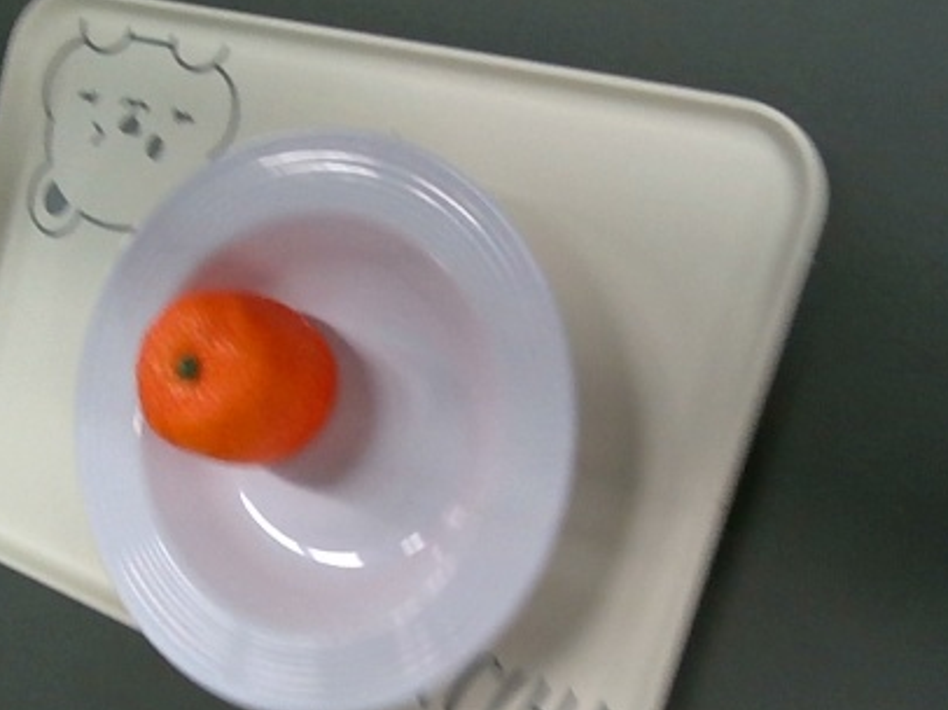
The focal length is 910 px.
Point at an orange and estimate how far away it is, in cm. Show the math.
Pixel: (239, 377)
Opposite edges: (142, 352), (332, 400)
Size in pixels = √((332 - 142)² + (400 - 352)²) = 196 px
True size ≈ 7.1 cm
Distance from the camera = focal length · true size / size in pixels = 910 · 7.1 / 196 = 33.0 cm
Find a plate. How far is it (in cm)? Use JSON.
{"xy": [321, 587], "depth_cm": 37.7}
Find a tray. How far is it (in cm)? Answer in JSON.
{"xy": [668, 206], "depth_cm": 32.5}
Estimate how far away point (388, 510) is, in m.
0.367
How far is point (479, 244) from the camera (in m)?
0.341
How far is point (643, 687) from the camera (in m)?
0.329
